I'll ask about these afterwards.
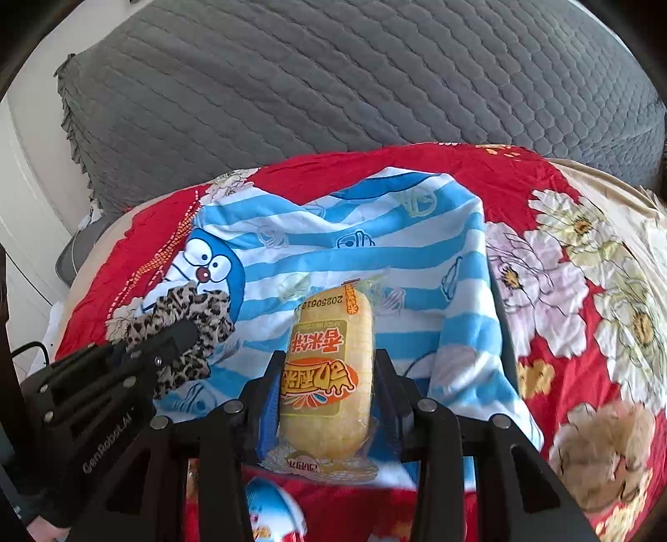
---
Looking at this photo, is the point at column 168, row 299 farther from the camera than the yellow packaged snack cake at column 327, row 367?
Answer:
yes
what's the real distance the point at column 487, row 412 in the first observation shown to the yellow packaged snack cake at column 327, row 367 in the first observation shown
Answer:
0.080 m
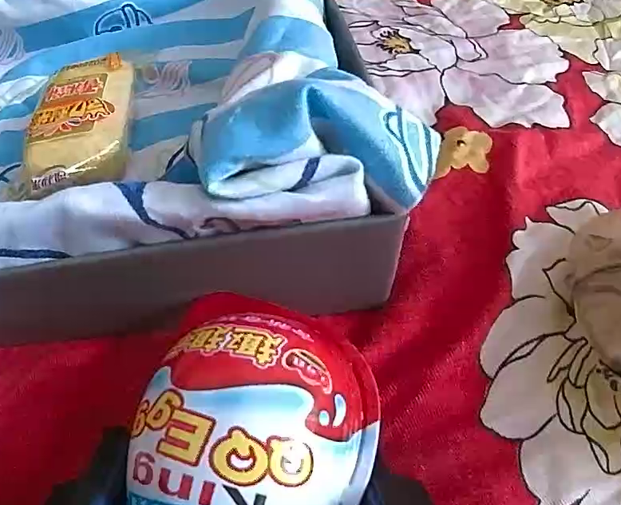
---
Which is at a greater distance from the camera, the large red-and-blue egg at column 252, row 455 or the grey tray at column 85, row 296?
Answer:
the grey tray
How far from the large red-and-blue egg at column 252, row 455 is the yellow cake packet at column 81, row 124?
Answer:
0.129 m
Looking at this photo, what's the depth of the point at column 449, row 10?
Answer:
0.258 m
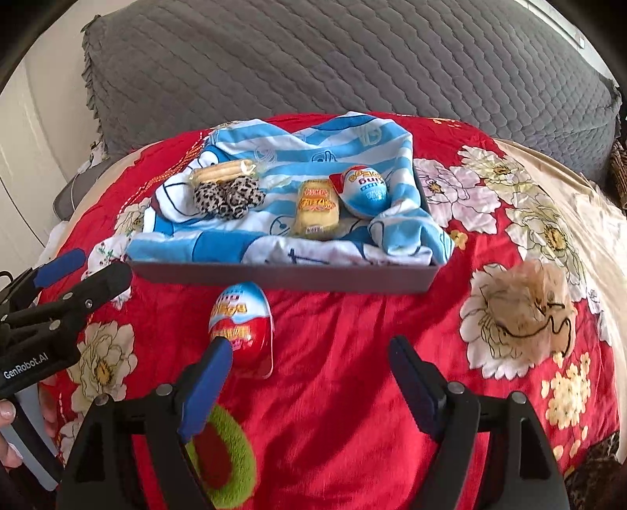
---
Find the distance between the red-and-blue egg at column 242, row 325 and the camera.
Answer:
0.144 m
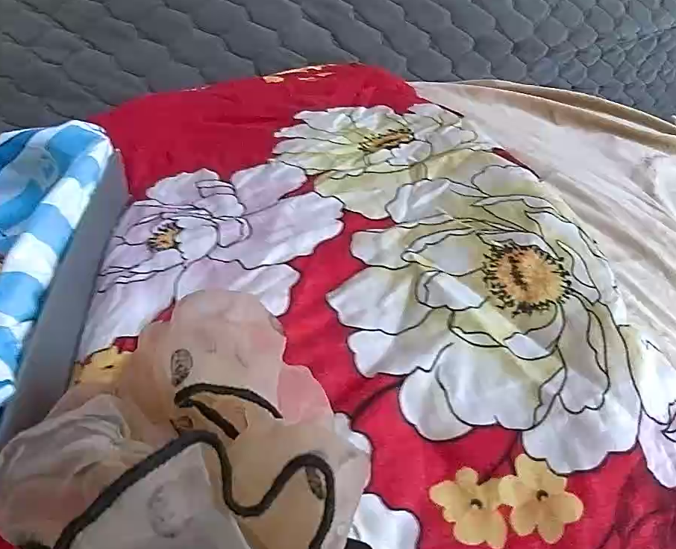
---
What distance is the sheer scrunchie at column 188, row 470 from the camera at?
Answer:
0.067 m
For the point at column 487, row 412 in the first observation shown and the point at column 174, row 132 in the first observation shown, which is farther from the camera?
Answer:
the point at column 174, row 132 in the first observation shown
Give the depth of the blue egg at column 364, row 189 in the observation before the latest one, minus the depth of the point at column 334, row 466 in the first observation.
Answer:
0.131 m
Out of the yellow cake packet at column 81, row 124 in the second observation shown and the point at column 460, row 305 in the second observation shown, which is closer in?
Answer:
the point at column 460, row 305 in the second observation shown
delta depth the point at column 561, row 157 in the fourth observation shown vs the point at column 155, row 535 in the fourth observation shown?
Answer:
0.323 m
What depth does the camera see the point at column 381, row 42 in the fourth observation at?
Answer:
0.553 m
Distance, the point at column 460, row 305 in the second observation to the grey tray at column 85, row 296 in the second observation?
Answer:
0.099 m
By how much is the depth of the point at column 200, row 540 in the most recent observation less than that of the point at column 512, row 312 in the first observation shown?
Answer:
0.104 m
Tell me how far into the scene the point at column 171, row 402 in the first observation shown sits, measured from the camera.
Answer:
0.151 m
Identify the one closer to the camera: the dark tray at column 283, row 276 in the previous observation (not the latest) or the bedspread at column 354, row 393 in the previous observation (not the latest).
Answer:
the bedspread
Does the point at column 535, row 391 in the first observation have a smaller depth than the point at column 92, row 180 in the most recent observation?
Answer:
yes
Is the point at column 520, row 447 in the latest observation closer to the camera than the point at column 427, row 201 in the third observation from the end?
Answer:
yes
